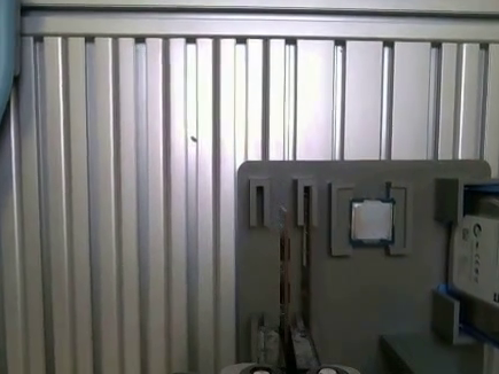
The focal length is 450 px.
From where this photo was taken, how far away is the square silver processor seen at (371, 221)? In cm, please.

35.4 centimeters

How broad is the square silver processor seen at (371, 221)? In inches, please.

1.3 inches

